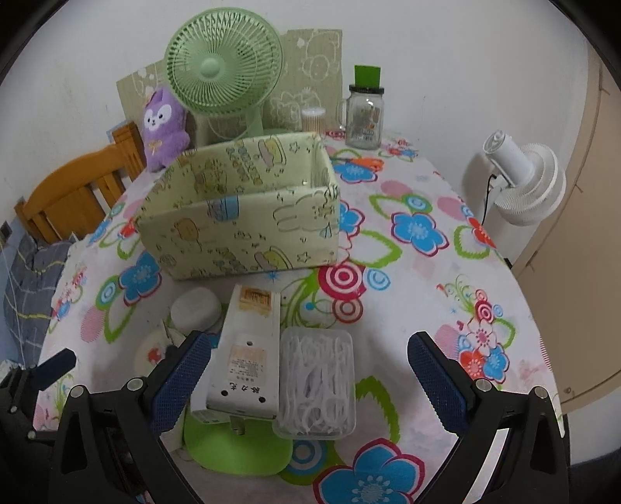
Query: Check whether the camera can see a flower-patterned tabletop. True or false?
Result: True
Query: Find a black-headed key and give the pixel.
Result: I can't spot any black-headed key.
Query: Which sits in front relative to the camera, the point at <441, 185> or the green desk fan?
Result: The green desk fan
